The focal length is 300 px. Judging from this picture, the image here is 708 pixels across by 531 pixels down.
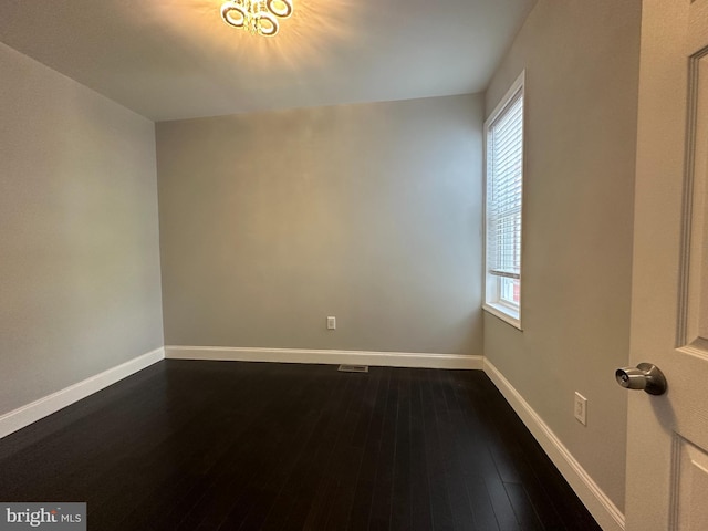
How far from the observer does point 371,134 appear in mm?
2916

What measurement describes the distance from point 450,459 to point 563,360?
81 cm

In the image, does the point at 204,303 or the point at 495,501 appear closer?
the point at 495,501

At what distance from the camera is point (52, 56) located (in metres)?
2.12

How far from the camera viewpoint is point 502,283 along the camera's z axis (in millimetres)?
2686

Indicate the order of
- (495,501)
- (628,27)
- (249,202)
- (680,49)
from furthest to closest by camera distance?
(249,202) → (495,501) → (628,27) → (680,49)

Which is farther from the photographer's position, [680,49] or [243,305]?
[243,305]

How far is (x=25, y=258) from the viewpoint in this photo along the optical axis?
2.12m

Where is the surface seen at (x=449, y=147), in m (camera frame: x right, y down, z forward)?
(0.90, -1.11, 2.82)

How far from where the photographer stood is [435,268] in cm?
291

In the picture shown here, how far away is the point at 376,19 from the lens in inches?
71.6

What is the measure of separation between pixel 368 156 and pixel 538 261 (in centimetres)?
181

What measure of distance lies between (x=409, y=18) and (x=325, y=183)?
150 centimetres

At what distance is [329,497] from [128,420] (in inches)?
64.2

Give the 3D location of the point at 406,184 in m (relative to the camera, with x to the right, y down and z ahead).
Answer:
(0.51, -0.79, 2.90)

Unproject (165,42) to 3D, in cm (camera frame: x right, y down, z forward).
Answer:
(-126, -149, 200)

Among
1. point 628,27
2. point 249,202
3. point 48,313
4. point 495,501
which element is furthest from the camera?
point 249,202

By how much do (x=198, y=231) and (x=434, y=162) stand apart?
2538 millimetres

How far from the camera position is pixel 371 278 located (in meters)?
3.01

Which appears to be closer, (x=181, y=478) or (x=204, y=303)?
(x=181, y=478)

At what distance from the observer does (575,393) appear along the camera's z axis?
4.71 ft

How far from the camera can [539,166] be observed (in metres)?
1.77

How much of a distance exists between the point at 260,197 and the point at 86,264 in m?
1.58
